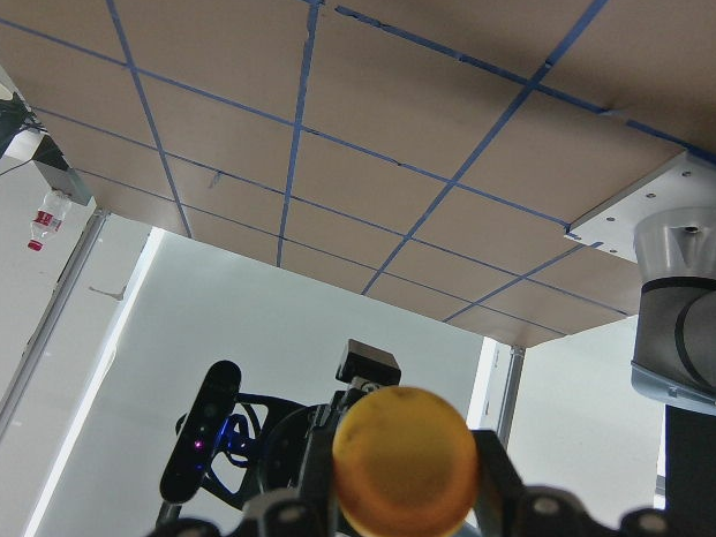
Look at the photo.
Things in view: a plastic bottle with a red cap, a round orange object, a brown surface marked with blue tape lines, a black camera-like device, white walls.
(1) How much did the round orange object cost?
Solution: I can't tell its price from the photo.
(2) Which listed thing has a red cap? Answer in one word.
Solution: Bottle
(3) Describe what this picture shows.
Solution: A tilted view shows a gripper holding a round orange object near a brown surface marked with a grid of blue lines, with white walls, a bottle and other robot equipment around it.
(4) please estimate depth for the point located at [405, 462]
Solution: About 14.0 centimeters
